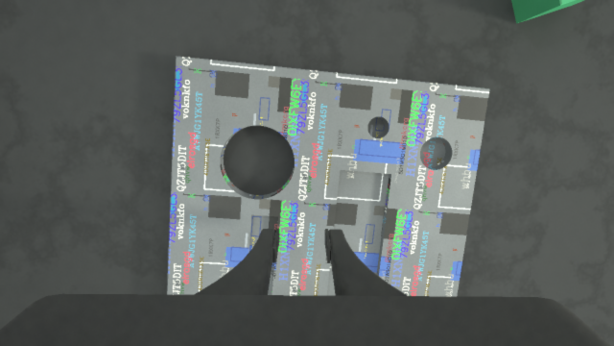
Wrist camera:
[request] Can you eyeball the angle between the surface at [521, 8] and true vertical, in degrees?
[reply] 0
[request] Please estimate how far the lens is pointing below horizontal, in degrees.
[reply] 81
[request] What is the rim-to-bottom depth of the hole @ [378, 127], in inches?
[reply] 0.3
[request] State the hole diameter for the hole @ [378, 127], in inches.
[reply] 0.4
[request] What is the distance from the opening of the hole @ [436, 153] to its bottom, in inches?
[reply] 0.3
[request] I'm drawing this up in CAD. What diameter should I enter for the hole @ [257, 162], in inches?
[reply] 1.4
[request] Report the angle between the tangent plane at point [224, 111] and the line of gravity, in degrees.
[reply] 90
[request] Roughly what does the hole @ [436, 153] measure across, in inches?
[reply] 0.7
